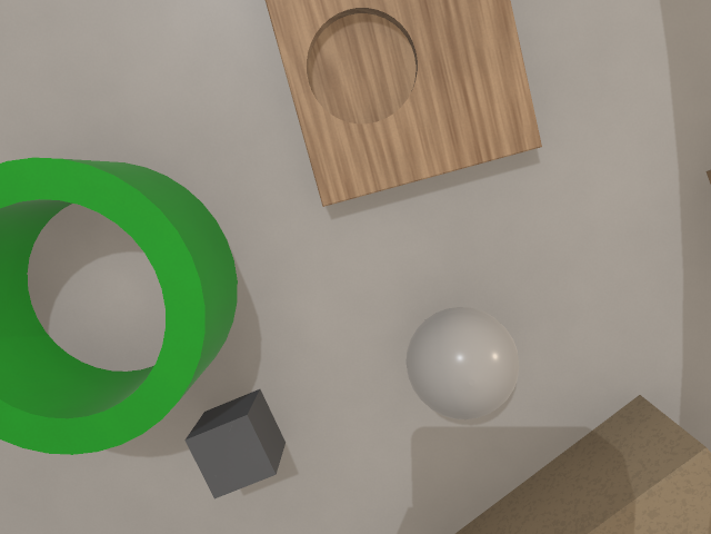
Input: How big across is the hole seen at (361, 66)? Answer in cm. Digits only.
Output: 4.2
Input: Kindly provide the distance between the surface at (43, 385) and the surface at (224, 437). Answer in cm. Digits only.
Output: 7.2
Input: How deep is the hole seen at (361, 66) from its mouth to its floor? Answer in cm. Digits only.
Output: 0.7
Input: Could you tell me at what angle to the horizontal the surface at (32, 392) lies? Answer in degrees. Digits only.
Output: 90
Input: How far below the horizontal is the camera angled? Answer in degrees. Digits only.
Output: 81
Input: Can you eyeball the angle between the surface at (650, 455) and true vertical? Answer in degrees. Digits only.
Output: 0
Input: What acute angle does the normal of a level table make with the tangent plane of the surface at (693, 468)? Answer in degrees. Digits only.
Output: 89
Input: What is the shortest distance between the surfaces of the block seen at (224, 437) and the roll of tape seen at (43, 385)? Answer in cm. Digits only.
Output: 1.5
